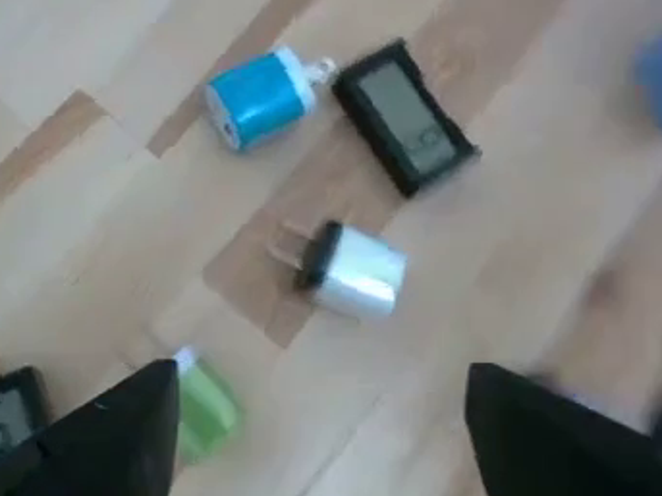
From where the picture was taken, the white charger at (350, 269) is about 23 cm away.
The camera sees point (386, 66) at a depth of 27 cm.
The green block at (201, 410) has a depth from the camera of 23 cm.
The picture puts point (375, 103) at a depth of 27 cm.
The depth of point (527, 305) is 28 cm.
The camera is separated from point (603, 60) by 32 cm.
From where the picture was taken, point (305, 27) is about 28 cm away.
